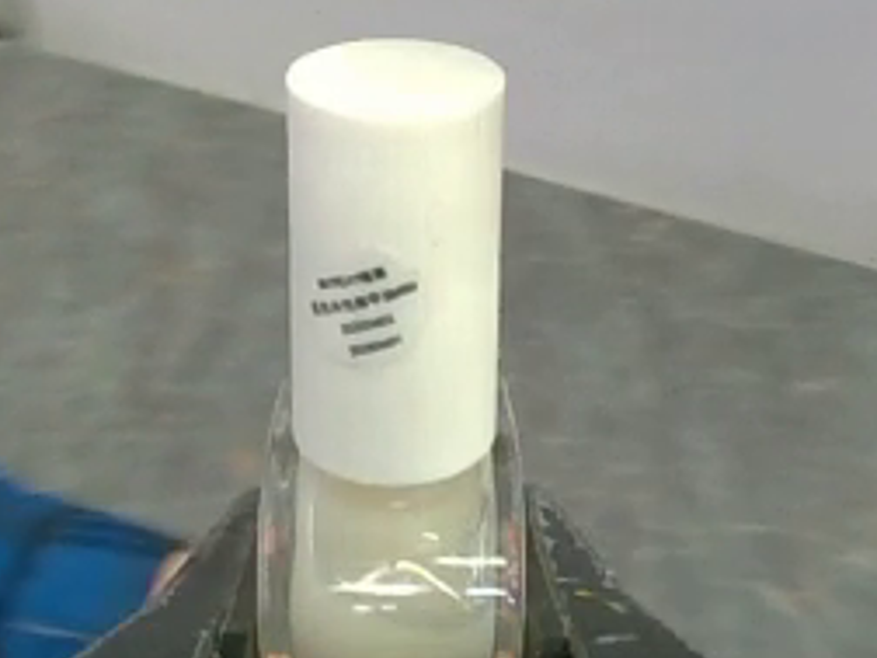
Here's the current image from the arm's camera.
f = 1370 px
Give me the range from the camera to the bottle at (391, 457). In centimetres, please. ~10.2 centimetres
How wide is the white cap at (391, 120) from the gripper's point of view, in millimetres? ~15 millimetres
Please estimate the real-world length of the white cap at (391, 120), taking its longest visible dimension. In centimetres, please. ~3.3 centimetres
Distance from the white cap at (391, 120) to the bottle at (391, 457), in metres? ~0.026 metres
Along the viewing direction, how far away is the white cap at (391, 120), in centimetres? ~9.1 centimetres
